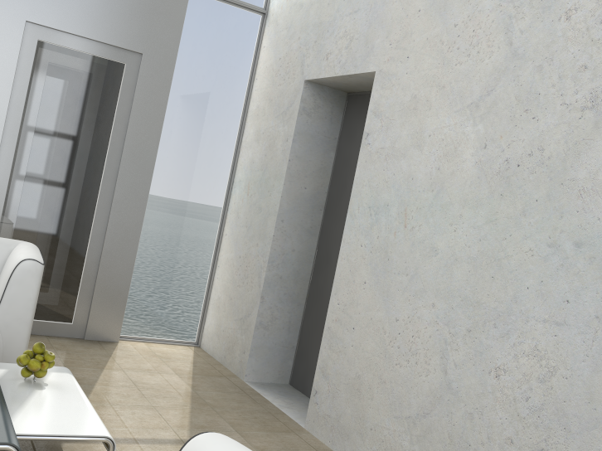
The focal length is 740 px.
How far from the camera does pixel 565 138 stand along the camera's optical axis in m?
2.88

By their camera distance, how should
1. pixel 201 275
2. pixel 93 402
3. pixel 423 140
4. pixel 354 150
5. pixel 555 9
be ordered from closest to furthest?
pixel 555 9
pixel 423 140
pixel 93 402
pixel 354 150
pixel 201 275

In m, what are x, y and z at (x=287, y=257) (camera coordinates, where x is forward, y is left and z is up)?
(5.11, 0.09, -0.22)

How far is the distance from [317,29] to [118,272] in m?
2.25

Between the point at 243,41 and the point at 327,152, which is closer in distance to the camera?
the point at 327,152

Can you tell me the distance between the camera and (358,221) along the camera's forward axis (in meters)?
4.12

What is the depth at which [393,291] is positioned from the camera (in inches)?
147

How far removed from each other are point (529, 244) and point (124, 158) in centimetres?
329

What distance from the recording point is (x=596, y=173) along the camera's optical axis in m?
2.72

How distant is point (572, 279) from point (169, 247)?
141 inches

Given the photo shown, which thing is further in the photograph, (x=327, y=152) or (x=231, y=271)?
(x=231, y=271)

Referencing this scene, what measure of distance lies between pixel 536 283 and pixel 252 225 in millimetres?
2796

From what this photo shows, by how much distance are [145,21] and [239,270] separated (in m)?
1.93

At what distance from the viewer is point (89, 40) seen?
5.15 metres

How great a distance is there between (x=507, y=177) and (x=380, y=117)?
1.13 metres

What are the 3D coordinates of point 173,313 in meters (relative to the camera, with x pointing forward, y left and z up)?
(5.77, 0.99, -0.68)

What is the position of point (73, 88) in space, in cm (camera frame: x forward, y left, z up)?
(515, 159, 96)

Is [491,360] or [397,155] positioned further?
[397,155]

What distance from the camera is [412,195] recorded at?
3.71m

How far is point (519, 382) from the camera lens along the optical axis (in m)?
2.90

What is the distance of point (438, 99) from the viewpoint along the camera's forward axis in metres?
3.65

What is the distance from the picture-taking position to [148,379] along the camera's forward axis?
466 centimetres

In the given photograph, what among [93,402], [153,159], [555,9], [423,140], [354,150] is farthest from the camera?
[153,159]
